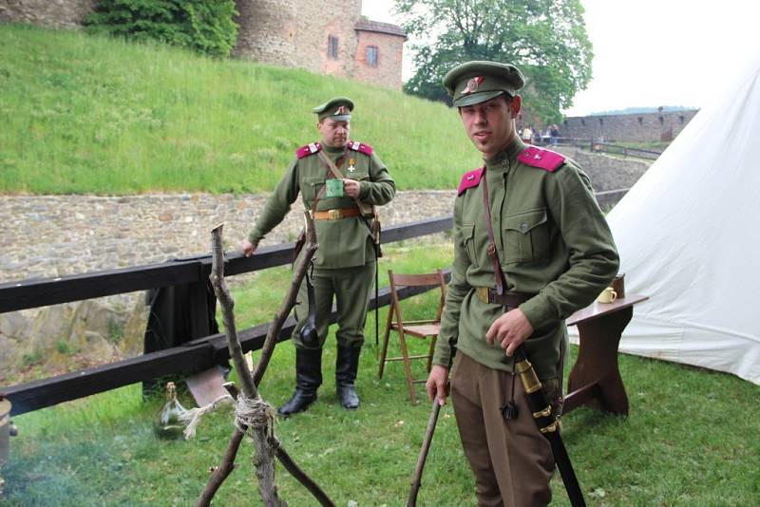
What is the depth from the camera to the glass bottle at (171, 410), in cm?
383.6
